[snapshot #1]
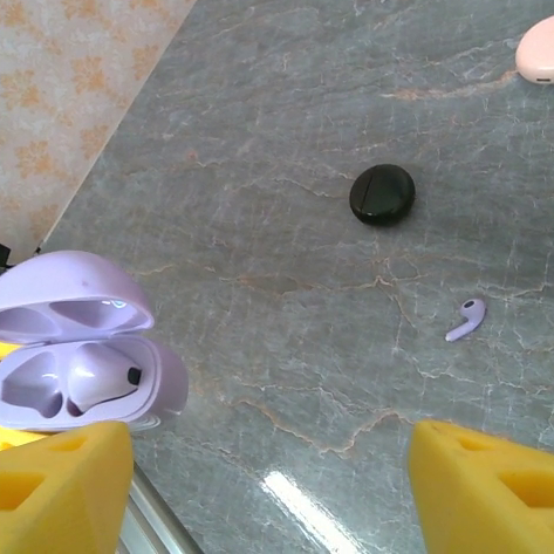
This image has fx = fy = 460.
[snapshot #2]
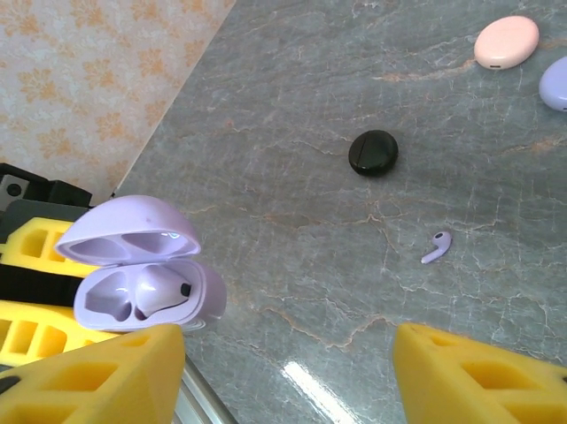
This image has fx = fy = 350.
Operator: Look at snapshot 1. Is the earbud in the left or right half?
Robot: right
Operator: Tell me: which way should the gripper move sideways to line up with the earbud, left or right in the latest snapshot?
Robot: right
